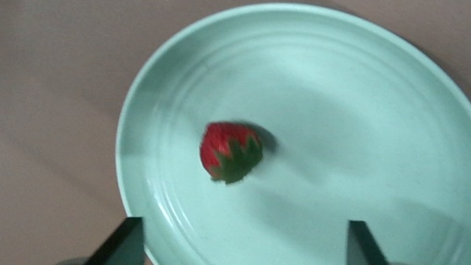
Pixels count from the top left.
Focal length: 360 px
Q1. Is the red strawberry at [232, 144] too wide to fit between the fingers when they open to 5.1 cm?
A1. nope

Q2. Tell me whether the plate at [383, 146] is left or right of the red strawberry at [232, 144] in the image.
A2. right

